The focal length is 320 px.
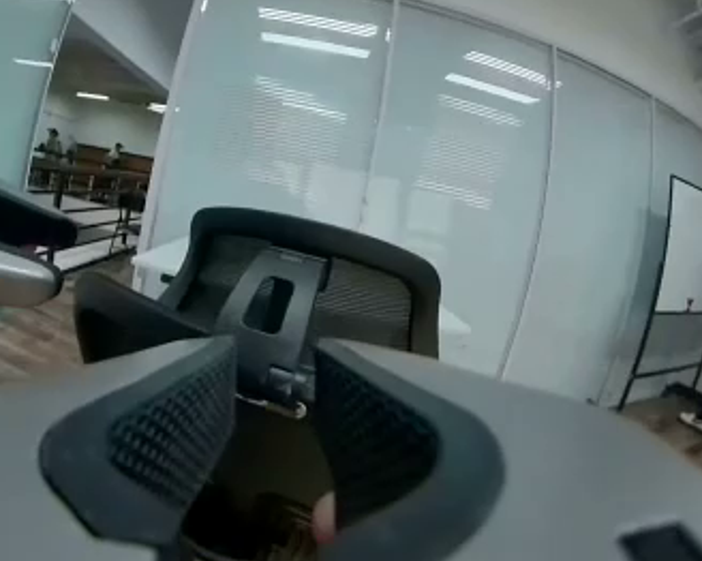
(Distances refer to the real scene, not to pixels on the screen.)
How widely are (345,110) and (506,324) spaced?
5.031ft

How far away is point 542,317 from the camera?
2.008m

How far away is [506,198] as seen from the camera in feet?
5.859

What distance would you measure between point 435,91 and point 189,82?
134.5 centimetres

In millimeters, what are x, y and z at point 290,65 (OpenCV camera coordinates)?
(-274, -1093, 1387)

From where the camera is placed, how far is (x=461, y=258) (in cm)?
181.5

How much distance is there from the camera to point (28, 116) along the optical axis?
1093mm

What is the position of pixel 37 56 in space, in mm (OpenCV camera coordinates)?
(-1765, -1189, 971)

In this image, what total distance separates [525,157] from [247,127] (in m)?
1.585

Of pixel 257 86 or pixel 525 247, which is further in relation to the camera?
pixel 525 247

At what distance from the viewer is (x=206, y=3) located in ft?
3.928

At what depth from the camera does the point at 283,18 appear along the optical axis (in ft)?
4.304

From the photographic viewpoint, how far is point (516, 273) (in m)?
1.904

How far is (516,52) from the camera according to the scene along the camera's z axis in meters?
1.603

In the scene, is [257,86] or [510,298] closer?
[257,86]

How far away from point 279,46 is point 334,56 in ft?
1.005

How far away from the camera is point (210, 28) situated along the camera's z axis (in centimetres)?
124.3

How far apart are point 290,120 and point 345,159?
0.349 m

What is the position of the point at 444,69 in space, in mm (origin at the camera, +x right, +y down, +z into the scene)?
(574, -1112, 1553)

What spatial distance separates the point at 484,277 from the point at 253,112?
155.2 centimetres
